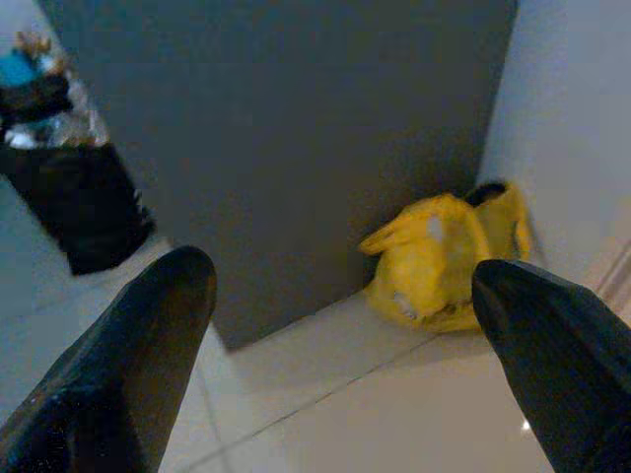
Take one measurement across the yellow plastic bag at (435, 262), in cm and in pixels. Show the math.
True size ≈ 32.2 cm
Edge pixels: (377, 270), (528, 250)
Size in the image = √((528 - 377)² + (270 - 250)²) = 152 px
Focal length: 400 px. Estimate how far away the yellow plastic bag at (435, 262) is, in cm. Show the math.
Distance = focal length × true size / size in the image = 400 × 32.2 / 152 = 84.7 cm
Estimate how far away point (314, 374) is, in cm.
86.8
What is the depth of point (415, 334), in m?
0.918
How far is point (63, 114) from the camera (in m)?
1.086
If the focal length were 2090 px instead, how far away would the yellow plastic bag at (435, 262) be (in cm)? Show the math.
Distance = focal length × true size / size in the image = 2090 × 32.2 / 152 = 442.8 cm
